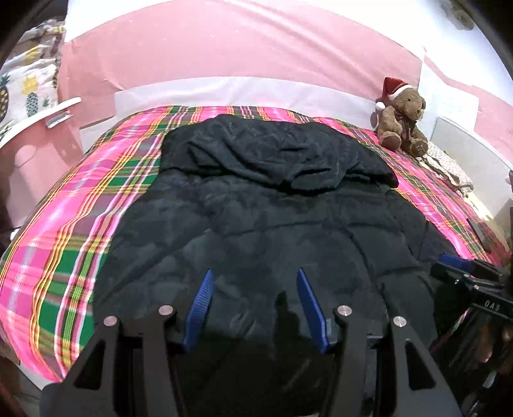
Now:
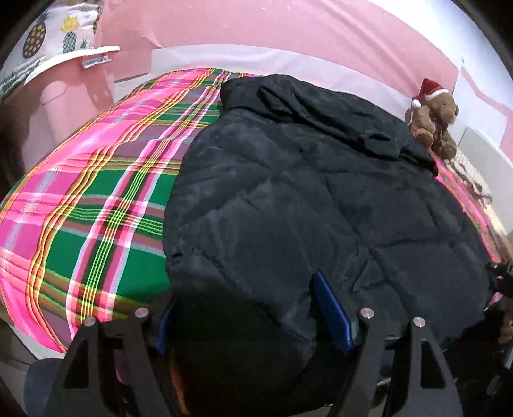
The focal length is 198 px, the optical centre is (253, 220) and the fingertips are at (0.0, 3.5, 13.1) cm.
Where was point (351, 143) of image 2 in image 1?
[276, 187]
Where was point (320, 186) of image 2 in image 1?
[219, 253]
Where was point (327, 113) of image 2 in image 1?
[251, 159]
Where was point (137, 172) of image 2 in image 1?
[87, 252]
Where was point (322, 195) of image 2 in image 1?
[219, 264]
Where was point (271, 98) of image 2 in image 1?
[199, 153]
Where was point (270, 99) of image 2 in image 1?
[198, 155]
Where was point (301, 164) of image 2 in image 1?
[206, 232]
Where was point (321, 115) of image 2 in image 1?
[246, 162]
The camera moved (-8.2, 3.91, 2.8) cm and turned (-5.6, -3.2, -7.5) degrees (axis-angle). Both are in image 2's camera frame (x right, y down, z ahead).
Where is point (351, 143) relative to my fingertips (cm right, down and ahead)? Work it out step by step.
Match in image 1: (276, 187)
Lens distortion: too large to triangulate
Depth ≈ 23.5 cm
Right of the camera ≈ 13.6 cm
Down from the camera ≈ -10.7 cm
Offset = (right, down, depth) − fingertips = (13.6, -10.7, 23.5) − (0.0, 3.5, 13.1) = (13.6, -14.2, 10.4) cm
Would closing now pinch that exact spot? no
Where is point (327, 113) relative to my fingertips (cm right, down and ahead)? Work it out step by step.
Match in image 1: (251, 159)
Lens distortion: too large to triangulate
Depth ≈ 24.6 cm
Right of the camera ≈ 10.9 cm
Down from the camera ≈ -15.8 cm
Offset = (right, down, depth) − fingertips = (10.9, -15.8, 24.6) − (0.0, 3.5, 13.1) = (10.9, -19.3, 11.5) cm
Would closing now pinch that exact spot? no
